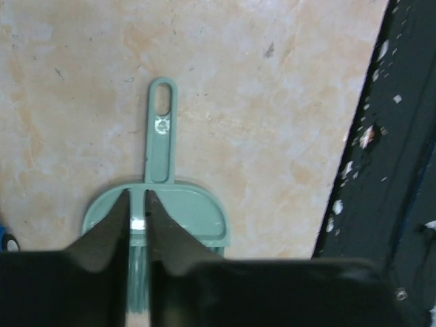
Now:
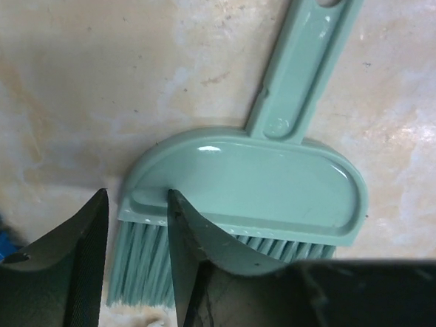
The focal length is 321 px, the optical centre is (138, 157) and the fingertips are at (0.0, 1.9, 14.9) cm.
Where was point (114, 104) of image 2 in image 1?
[80, 138]
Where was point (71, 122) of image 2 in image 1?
[54, 145]
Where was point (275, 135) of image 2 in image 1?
[158, 180]
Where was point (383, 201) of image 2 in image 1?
[237, 221]
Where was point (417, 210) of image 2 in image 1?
[257, 230]
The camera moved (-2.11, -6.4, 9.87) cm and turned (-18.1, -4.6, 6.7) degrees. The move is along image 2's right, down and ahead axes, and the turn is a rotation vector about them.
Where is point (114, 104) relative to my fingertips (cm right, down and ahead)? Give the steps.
Same point in image 1: (80, 138)
Lens distortion: small
Without the rotation = (80, 138) rotated by (18.1, 4.6, -6.7) degrees = (95, 38)
Shift in y = 38 - 104 = -66 px
Pixels from centre = 38 - 157 = -119 px
Depth = (focal length * move down - pixels from centre * move ahead) / shift = (321 * (-6.4) - (-119) * 9.87) / (-66) = (-2054.4 - (-1174.53)) / (-66) = -879.87 / (-66) = 13.3 cm
Right of the camera = (x - centre x) * depth / focal length = (114 - 138) * 13.3 / 321 = -1.0 cm
Down from the camera = (y - centre y) * depth / focal length = (104 - 157) * 13.3 / 321 = -2.2 cm
Offset = (right, down, depth) - fingertips = (-1.0, -2.2, 13.3) - (0.0, 1.9, 14.9) = (-1.0, -4.1, -1.6) cm
Is that point where the fingertips would close? no
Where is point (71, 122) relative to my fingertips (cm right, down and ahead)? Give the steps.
Same point in image 1: (54, 145)
Lens distortion: small
Without the rotation = (54, 145) rotated by (18.1, 4.6, -6.7) degrees = (70, 49)
Shift in y = 49 - 122 = -73 px
Pixels from centre = 49 - 157 = -108 px
Depth = (focal length * move down - pixels from centre * move ahead) / shift = (321 * (-6.4) - (-108) * 9.87) / (-73) = (-2054.4 - (-1065.96)) / (-73) = -988.44 / (-73) = 13.5 cm
Right of the camera = (x - centre x) * depth / focal length = (71 - 138) * 13.5 / 321 = -2.8 cm
Down from the camera = (y - centre y) * depth / focal length = (122 - 157) * 13.5 / 321 = -1.5 cm
Offset = (right, down, depth) - fingertips = (-2.8, -1.5, 13.5) - (0.0, 1.9, 14.9) = (-2.8, -3.4, -1.4) cm
Is that point where the fingertips would close? no
